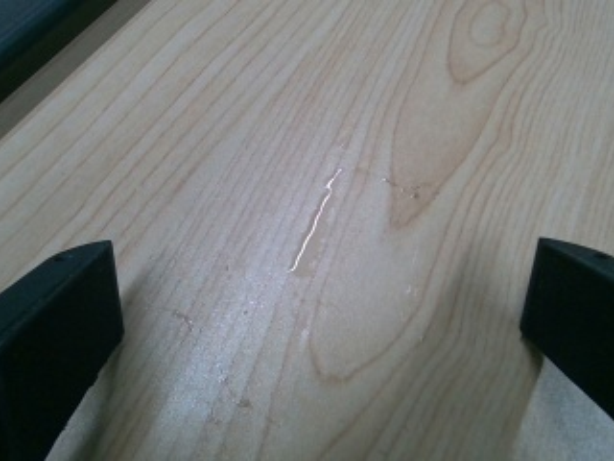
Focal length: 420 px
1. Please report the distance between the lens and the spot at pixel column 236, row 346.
Approximately 12.3 centimetres.
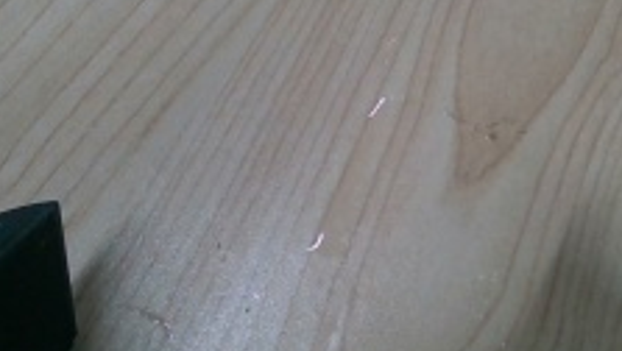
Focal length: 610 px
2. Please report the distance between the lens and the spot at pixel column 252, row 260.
Approximately 13.3 centimetres.
